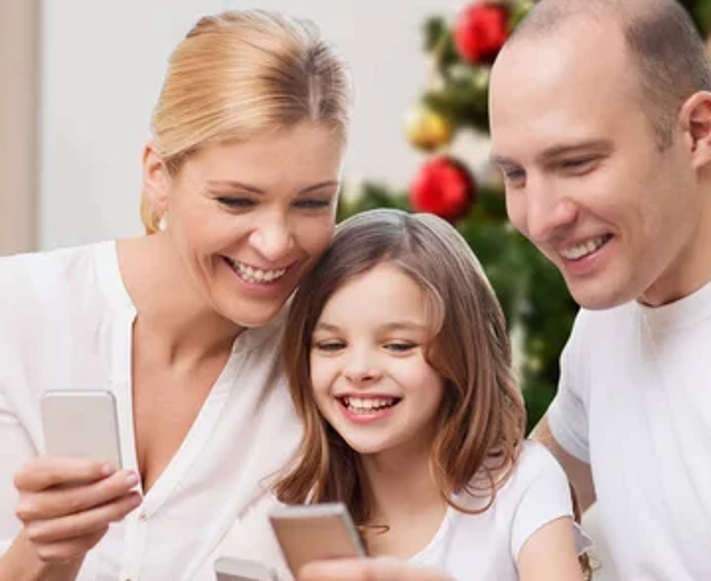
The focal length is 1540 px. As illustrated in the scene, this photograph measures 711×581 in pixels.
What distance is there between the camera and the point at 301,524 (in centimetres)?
124

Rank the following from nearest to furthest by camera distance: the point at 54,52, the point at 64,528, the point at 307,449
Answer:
the point at 64,528
the point at 307,449
the point at 54,52

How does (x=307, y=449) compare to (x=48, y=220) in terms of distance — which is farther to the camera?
(x=48, y=220)

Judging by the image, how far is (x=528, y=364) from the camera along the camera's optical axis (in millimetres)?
3299

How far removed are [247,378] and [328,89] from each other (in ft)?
1.27

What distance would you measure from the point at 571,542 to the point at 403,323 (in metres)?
0.33

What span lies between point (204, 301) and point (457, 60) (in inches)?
64.6

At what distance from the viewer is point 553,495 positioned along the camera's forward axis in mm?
1877

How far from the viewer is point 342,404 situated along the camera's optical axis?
189 centimetres

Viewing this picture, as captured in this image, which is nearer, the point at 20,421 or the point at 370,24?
the point at 20,421

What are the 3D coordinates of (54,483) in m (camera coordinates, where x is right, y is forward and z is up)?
(-0.32, 1.62, -0.20)

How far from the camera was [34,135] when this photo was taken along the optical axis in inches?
166

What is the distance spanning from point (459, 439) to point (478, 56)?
1515 millimetres

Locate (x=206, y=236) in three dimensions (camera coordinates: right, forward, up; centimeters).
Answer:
(-17, 180, 6)

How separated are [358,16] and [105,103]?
0.74 m

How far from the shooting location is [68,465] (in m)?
1.61

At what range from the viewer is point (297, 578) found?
4.17ft

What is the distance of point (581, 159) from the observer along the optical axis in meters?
1.65

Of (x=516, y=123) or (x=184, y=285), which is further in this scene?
(x=184, y=285)

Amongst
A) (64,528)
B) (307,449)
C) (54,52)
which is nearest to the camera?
(64,528)

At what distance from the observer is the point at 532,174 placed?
167cm

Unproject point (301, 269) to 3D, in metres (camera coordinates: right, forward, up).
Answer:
(-0.07, 1.87, 0.03)

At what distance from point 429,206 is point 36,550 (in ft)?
5.78
